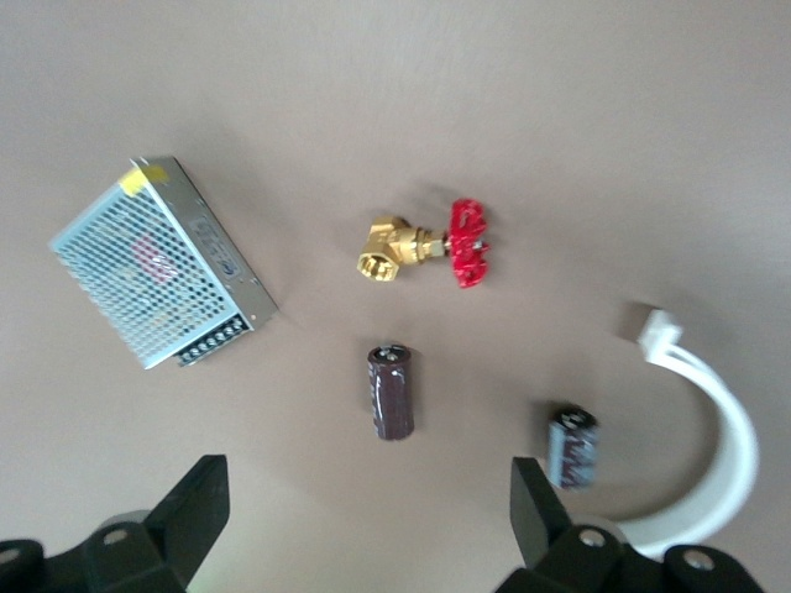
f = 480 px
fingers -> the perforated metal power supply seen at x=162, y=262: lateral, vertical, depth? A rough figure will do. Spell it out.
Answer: left by one hundred forty-eight millimetres / up by seventy-five millimetres / forward by one hundred sixty millimetres
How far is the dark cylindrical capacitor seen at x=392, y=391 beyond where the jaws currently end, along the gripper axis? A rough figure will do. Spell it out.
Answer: one hundred sixty-one millimetres
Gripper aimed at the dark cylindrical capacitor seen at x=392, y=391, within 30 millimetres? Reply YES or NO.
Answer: YES
